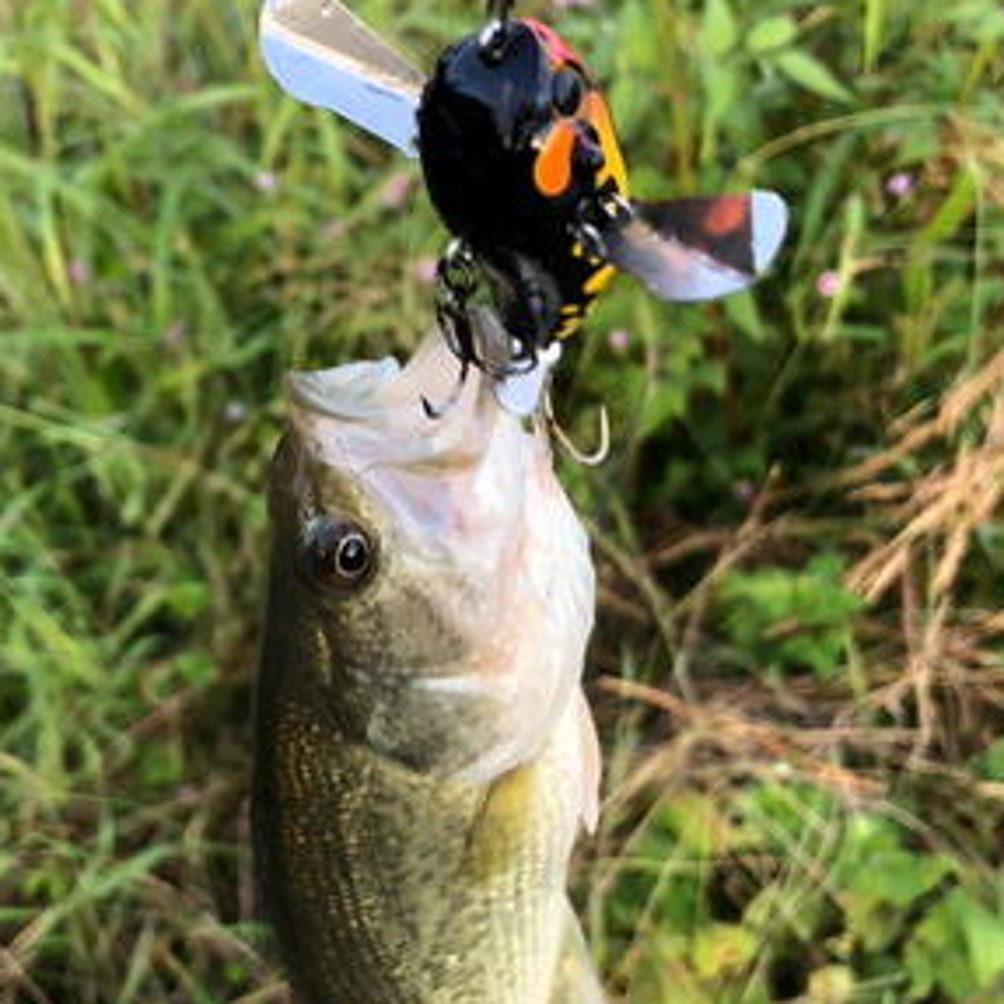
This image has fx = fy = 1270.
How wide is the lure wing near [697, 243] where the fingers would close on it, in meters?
0.018
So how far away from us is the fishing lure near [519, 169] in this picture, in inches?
8.4
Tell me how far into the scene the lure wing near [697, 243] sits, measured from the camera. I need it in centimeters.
22.8
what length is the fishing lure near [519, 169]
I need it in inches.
3.7
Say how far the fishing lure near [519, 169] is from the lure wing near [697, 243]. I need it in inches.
1.5
